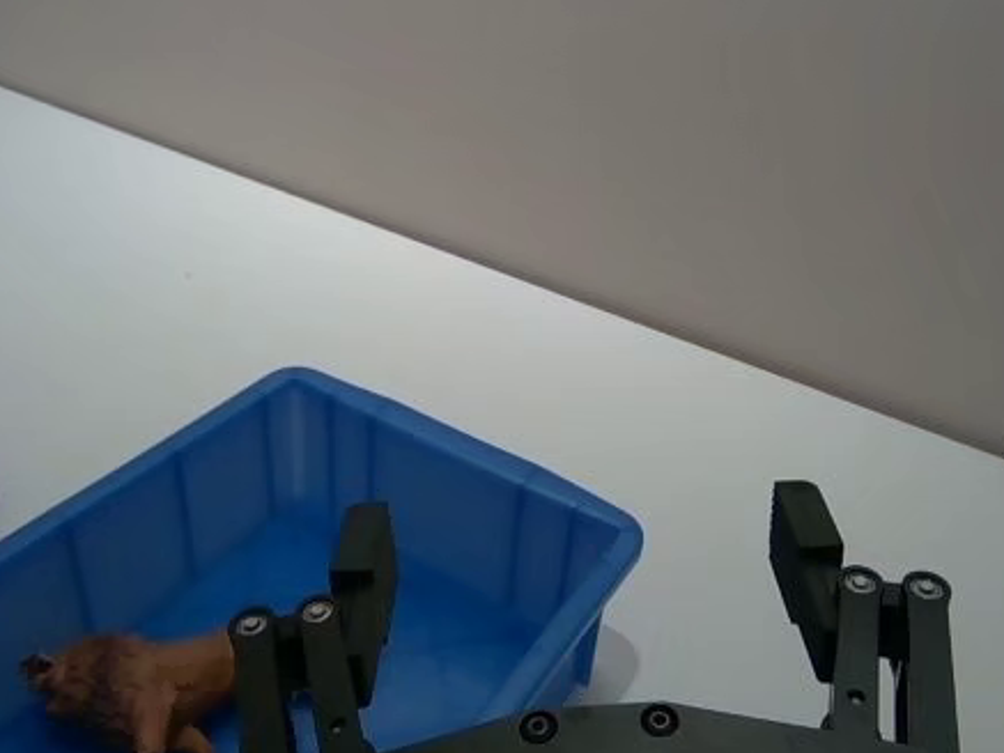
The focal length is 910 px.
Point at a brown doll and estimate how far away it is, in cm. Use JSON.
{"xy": [138, 689], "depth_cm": 29.6}
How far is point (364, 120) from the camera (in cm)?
66.7
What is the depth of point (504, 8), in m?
0.572
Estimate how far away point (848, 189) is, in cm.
50.8
